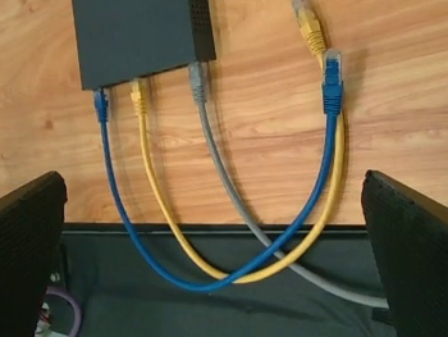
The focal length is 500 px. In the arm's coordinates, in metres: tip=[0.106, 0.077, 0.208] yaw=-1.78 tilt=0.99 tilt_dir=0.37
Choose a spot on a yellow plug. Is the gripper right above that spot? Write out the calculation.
Yellow plug: pixel (304, 10)
Going straight down, the gripper lands at: (430, 121)
Error right in the image ≈ -0.085 m
Error up in the image ≈ 0.072 m
Image right, in the arm's axes = (cos(yaw), sin(yaw)) = (cos(-1.78), sin(-1.78)) = (-0.208, -0.978)
Image up, in the arm's axes = (-sin(yaw), cos(yaw)) = (0.978, -0.208)
Move = error right × image right + error up × image up = -0.085 × (-0.208, -0.978) + 0.072 × (0.978, -0.208) = (0.088, 0.068) m
Goal = tip + move = (0.106, 0.077) + (0.088, 0.068) = (0.194, 0.145) m
Length of the move = √(0.088² + 0.068²) = 0.111 m
Lined up (within 0.02 m)? 0.111 ≥ 0.02, so no
